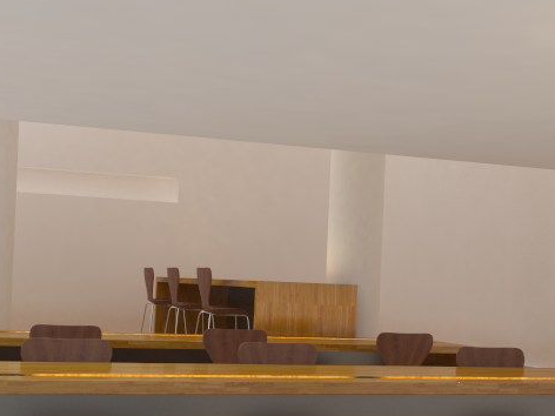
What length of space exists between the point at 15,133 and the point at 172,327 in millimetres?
2647

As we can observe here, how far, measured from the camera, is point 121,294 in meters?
10.6

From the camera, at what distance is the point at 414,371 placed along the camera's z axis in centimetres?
459

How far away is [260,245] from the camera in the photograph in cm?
1109

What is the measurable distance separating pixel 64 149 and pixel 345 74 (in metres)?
9.44

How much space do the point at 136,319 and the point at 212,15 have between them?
976cm

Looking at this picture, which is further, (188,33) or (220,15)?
(188,33)

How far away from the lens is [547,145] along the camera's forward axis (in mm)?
1816

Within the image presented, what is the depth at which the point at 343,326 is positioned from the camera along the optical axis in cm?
741

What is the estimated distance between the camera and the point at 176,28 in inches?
43.2

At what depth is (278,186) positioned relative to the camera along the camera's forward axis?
11186mm

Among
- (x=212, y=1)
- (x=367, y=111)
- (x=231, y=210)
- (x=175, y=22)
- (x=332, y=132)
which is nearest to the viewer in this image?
(x=212, y=1)

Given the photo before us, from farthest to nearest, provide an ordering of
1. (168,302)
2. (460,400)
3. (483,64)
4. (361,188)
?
(168,302) > (361,188) > (460,400) > (483,64)

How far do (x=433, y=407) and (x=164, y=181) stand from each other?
23.6 feet

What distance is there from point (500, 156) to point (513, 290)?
6988mm

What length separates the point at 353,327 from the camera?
7439 mm

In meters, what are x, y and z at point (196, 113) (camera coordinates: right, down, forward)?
(-0.13, -0.15, 1.64)

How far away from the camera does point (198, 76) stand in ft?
4.43

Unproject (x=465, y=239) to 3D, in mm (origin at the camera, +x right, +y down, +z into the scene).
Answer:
(1736, 289, 9606)

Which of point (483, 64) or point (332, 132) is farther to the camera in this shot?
point (332, 132)

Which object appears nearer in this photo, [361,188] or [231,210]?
[361,188]

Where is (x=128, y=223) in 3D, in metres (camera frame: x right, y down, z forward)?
(-1.51, 0.16, 10.63)

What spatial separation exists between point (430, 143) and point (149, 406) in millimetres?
2182
